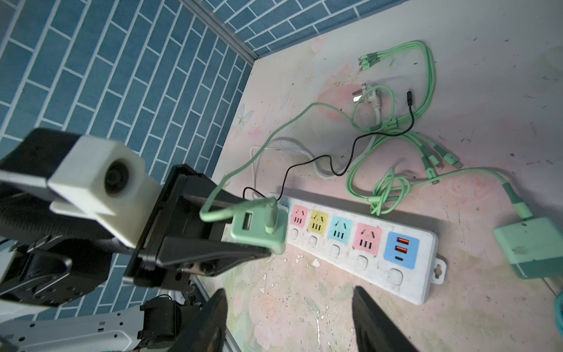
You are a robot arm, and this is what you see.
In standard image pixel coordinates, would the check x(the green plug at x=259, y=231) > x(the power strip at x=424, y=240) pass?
no

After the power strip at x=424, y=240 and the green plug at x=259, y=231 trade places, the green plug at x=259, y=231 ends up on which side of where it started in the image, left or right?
right

